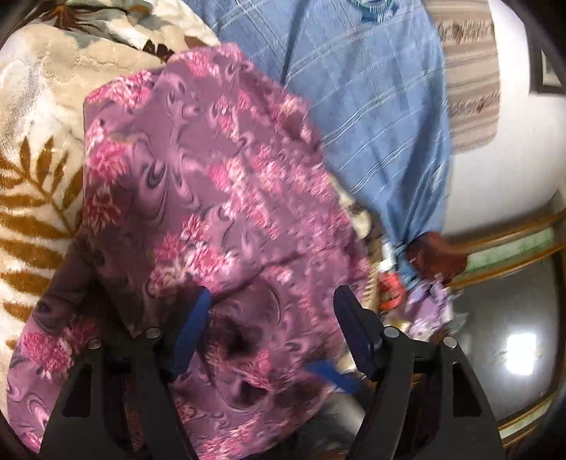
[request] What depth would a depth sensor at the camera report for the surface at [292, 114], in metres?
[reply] The surface at [292, 114] sits about 0.274 m away.
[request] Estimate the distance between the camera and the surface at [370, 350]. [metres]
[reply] I'd say 0.068 m.
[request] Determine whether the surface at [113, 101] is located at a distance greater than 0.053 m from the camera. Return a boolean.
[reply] True
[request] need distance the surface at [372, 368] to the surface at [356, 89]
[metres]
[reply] About 0.414 m, straight-line.
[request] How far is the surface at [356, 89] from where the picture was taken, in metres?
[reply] Approximately 0.313 m.
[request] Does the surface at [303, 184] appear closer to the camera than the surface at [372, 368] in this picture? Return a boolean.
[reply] False
